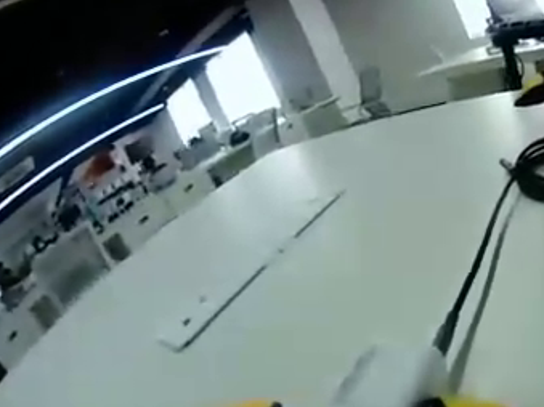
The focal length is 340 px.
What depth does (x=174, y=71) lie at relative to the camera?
576.1 centimetres

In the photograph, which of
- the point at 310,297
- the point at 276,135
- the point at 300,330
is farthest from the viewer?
the point at 276,135

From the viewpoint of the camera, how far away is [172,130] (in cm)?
674.6

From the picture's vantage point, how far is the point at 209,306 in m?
0.33

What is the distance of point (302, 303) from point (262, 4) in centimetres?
481.3

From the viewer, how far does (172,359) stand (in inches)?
10.88

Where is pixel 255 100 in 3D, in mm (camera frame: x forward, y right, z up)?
(5629, -327, 1760)

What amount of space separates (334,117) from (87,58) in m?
3.21

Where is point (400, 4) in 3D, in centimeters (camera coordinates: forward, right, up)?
(395.4, 160.3, 289.6)

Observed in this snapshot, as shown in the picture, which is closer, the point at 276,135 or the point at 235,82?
the point at 276,135

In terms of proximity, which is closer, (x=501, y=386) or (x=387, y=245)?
(x=501, y=386)

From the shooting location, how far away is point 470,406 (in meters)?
0.08

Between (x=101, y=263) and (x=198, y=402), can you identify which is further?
(x=101, y=263)

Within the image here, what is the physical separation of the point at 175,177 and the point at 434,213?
2463 millimetres

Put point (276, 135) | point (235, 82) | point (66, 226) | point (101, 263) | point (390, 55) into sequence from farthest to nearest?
point (235, 82), point (66, 226), point (390, 55), point (276, 135), point (101, 263)

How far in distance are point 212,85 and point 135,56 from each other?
197.8cm

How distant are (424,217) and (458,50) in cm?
465.3

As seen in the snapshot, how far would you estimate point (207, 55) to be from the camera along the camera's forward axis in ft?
19.03

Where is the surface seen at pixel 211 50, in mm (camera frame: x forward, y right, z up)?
(5556, -1193, 2706)

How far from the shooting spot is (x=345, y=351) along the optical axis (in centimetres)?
18.6

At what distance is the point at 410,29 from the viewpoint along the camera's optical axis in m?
4.03

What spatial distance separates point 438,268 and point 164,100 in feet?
22.97

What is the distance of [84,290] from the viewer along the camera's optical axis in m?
1.68
